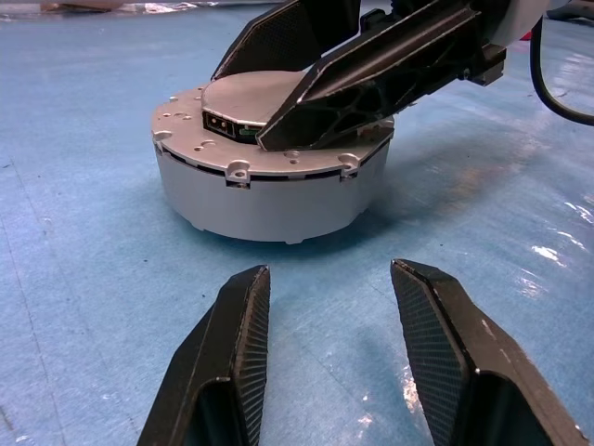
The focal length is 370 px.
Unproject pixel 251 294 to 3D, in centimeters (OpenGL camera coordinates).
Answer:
(-1.2, -1.7, -9.4)

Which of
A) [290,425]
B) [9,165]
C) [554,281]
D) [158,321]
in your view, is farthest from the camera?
[9,165]

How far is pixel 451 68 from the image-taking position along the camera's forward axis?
111mm

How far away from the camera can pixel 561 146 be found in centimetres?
23.9

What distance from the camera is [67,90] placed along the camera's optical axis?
9.83 inches

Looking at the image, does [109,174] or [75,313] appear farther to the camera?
[109,174]

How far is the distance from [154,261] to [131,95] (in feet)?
0.583

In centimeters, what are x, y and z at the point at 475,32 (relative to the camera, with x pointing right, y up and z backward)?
(5.1, 5.8, -10.5)

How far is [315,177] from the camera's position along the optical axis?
10.9 centimetres

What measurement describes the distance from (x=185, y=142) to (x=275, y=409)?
85mm

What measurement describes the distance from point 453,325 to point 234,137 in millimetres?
86

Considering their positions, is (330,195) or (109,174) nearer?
(330,195)

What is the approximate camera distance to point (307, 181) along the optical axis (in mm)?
109

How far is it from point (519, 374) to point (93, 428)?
0.297ft

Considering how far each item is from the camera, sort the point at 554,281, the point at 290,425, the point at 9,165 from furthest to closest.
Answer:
the point at 9,165 → the point at 554,281 → the point at 290,425

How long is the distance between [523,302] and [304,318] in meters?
0.079

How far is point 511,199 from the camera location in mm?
180

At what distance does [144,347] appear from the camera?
3.91 inches

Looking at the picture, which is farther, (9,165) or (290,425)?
(9,165)

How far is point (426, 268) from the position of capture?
102 mm

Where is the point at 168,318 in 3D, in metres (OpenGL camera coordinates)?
(-0.039, -0.027, -0.107)

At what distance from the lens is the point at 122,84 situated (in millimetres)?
268
